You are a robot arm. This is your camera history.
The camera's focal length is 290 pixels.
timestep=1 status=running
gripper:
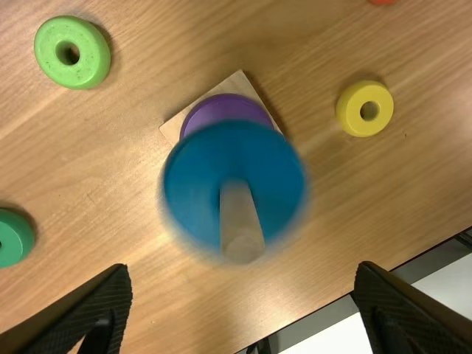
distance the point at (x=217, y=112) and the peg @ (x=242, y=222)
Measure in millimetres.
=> Approximately 122mm.
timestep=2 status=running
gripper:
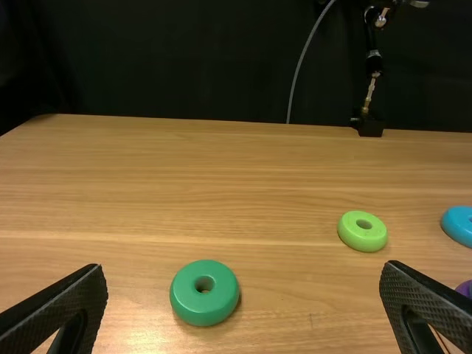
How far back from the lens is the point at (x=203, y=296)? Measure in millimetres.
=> Approximately 230mm.
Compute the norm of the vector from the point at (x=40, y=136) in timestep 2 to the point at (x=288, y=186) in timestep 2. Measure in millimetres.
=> Approximately 436mm.
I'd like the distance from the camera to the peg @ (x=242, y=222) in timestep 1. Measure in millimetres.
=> Approximately 99mm.
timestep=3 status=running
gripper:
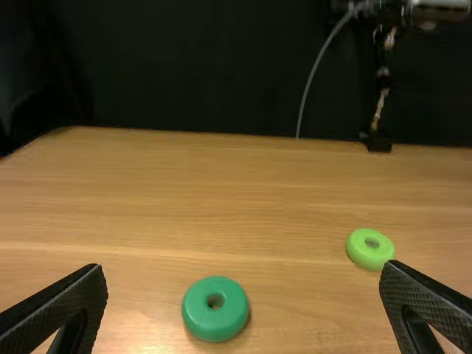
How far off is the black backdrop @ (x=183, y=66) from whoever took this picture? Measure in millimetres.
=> Approximately 658mm.
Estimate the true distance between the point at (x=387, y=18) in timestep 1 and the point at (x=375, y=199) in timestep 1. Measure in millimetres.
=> Approximately 170mm.
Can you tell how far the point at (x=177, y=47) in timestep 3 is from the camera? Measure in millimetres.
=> Approximately 638mm.
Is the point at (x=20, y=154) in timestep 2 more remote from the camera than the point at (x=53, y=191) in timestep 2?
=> Yes.
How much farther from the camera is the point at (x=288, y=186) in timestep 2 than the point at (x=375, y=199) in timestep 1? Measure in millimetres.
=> 108mm.
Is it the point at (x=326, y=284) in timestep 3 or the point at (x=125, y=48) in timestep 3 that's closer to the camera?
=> The point at (x=326, y=284) in timestep 3.
